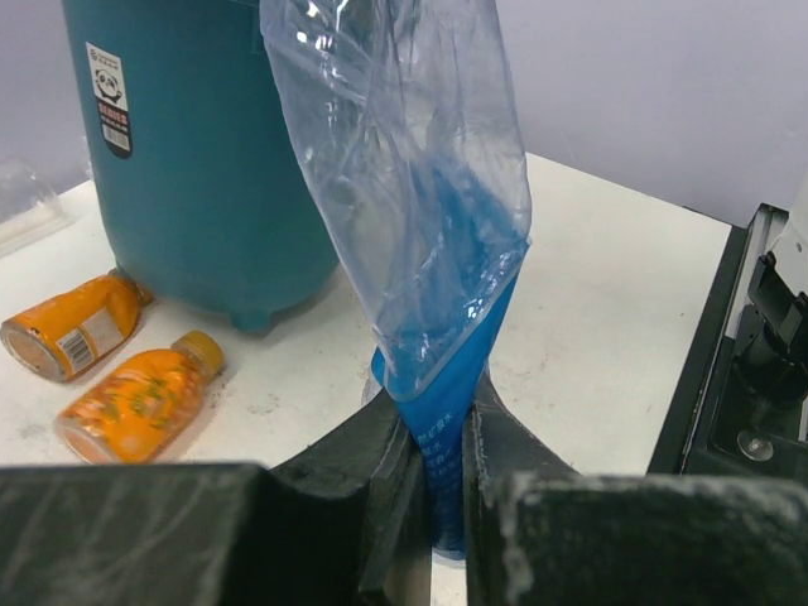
For this image, determine the depth of the teal bin. Answer in m. Number only.
Answer: 0.382
Is the bottle @ (118,426) small enough across to fit a 0.042 m opening?
Answer: No
